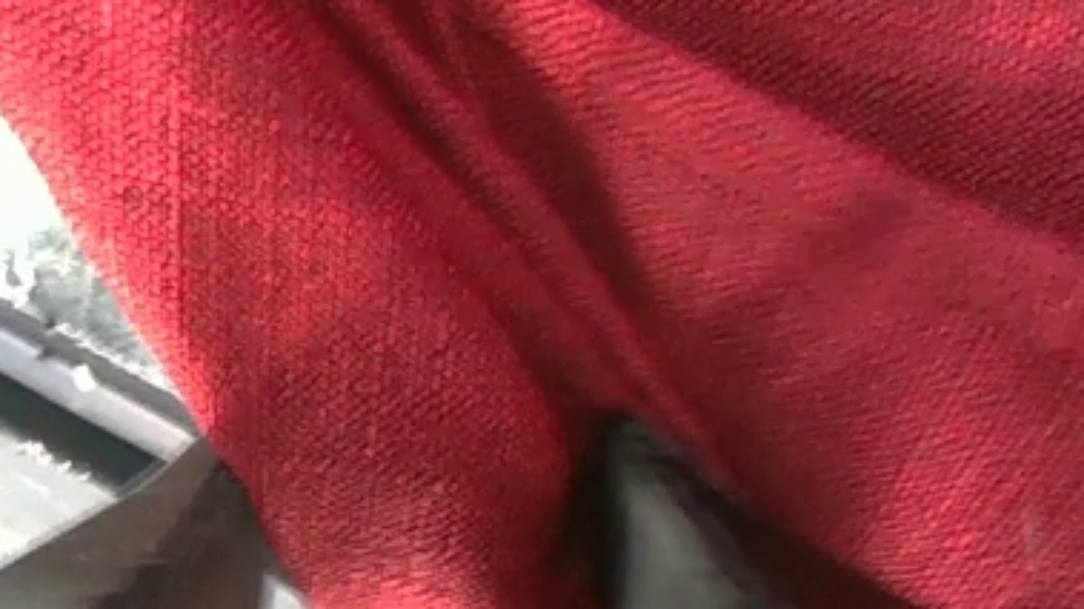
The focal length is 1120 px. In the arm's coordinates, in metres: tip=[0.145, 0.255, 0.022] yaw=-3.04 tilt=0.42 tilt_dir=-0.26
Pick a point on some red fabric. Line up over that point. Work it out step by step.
Red fabric: at (770, 21)
Going straight down, the gripper lands at: (436, 435)
Offset right in the picture ≈ 0.033 m
Offset up in the picture ≈ 0.065 m
Picture right, in the arm's axes = (cos(yaw), sin(yaw)) = (cos(-3.04), sin(-3.04)) = (-0.995, -0.101)
Picture up, in the arm's axes = (-sin(yaw), cos(yaw)) = (0.101, -0.995)
Move = offset right × picture right + offset up × picture up = 0.033 × (-0.995, -0.101) + 0.065 × (0.101, -0.995) = (-0.026, -0.068) m
Target = tip + move = (0.145, 0.255) + (-0.026, -0.068) = (0.119, 0.187) m
Distance to move = √((-0.026)² + (-0.068)²) = 0.073 m
Lined up to begin with (within 0.02 m)? 0.073 ≥ 0.02, so no
